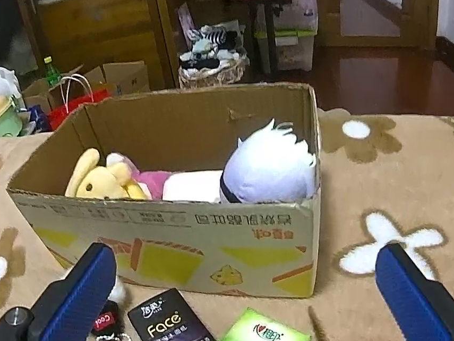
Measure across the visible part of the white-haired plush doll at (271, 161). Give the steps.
True size: about 5.8 cm
Edge pixels: (228, 161), (316, 161)
Size in pixels = 316 - 228 = 88 px
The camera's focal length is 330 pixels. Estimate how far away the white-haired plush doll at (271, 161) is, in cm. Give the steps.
Distance = focal length * true size / size in pixels = 330 * 5.8 / 88 = 21.8 cm
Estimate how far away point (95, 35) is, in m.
1.36
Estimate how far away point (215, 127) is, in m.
0.32
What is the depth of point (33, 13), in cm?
124.3
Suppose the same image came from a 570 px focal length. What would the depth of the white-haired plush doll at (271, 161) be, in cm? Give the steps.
Distance = focal length * true size / size in pixels = 570 * 5.8 / 88 = 37.6 cm
